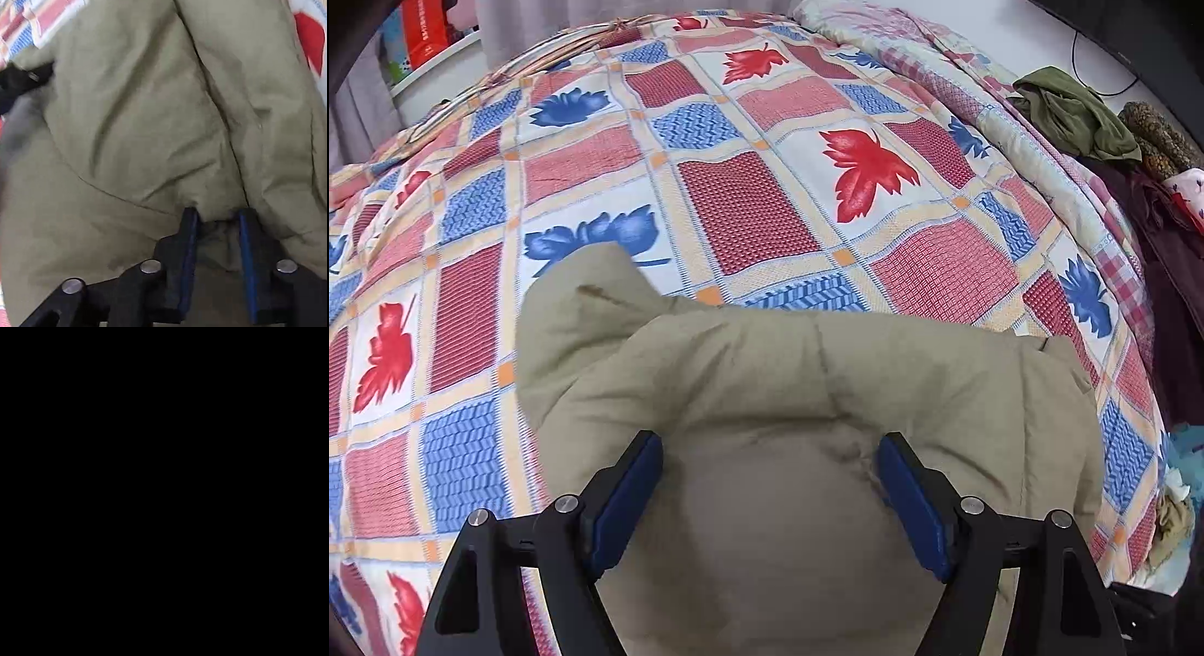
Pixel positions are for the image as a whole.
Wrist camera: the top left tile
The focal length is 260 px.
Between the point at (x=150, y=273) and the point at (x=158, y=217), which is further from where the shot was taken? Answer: the point at (x=158, y=217)
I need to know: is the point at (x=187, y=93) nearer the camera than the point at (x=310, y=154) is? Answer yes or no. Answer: no
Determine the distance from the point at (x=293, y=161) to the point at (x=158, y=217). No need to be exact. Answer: 8 centimetres
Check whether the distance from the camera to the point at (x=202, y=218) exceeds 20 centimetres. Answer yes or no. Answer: no
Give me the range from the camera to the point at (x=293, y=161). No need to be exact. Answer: 10 centimetres
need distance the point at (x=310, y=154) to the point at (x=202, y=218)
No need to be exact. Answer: 6 centimetres
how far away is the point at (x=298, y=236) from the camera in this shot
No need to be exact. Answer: 10 centimetres
